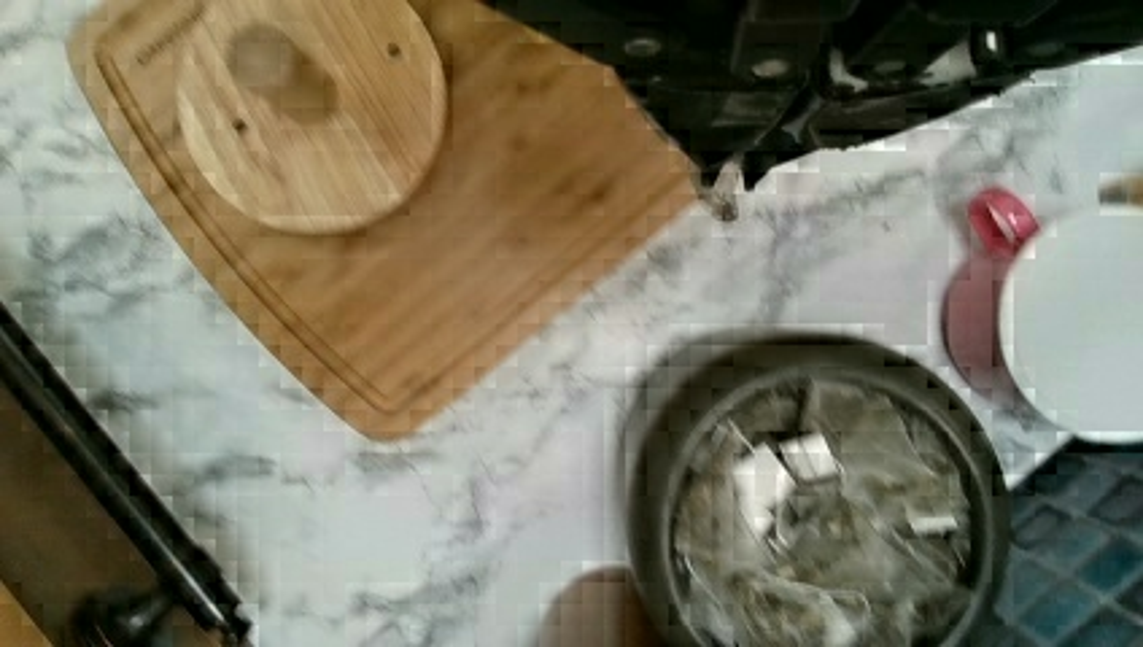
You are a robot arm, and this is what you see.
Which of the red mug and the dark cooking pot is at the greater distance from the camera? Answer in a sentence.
The farther one is the red mug.
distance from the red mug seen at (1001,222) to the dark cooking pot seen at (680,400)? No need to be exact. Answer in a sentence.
The distance is about 0.20 meters.
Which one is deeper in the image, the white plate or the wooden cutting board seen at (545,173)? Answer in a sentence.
The wooden cutting board is further.
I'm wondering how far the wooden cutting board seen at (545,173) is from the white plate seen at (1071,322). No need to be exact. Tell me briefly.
Roughly 0.27 meters.
